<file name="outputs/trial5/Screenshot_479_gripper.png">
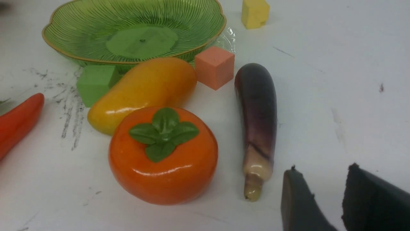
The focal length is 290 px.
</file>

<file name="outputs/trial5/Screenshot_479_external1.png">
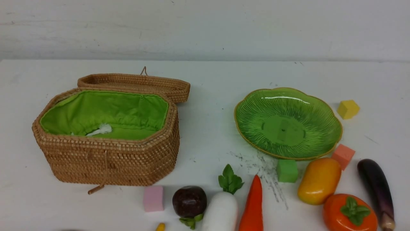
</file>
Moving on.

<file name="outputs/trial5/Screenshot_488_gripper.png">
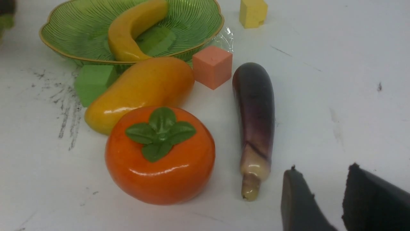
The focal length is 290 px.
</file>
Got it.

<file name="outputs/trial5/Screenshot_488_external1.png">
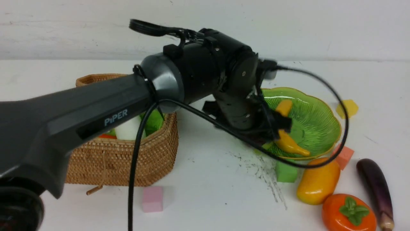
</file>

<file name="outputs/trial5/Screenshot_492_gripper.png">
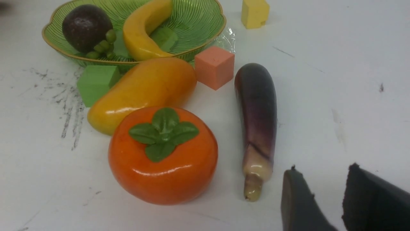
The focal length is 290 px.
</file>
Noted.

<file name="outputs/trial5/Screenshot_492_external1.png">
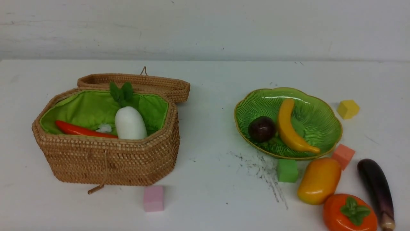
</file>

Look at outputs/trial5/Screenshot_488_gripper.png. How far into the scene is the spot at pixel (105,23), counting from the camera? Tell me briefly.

The depth is 0.471 metres.

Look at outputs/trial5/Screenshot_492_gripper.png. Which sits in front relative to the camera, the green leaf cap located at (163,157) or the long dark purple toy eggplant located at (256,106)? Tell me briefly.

The green leaf cap is closer to the camera.

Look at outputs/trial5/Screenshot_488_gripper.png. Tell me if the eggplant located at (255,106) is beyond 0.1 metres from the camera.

yes

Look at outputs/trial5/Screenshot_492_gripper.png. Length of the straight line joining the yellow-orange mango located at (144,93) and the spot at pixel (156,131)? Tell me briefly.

Approximately 0.063 metres.

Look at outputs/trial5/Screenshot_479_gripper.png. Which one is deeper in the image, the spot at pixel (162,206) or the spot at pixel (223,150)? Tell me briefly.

The spot at pixel (223,150), by depth.

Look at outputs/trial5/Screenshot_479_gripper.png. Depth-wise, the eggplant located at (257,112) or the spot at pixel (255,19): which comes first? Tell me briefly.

The eggplant located at (257,112) is the nearer one.

